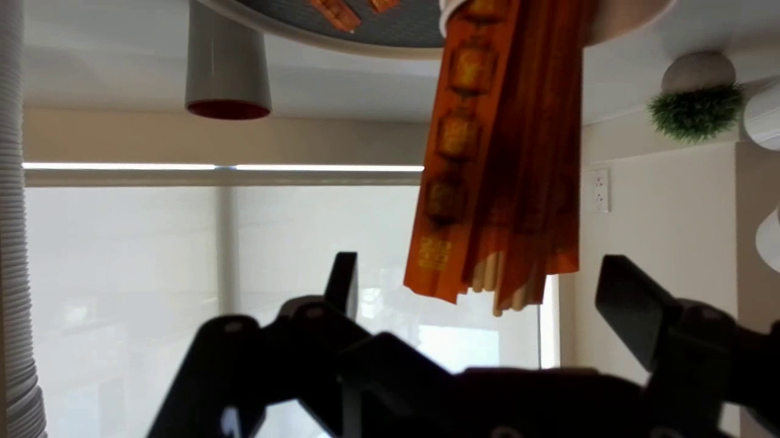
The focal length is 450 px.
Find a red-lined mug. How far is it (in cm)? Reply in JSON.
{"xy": [228, 61], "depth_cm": 43.6}
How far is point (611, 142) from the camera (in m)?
1.098
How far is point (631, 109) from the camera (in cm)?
100.4
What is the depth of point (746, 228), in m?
0.820
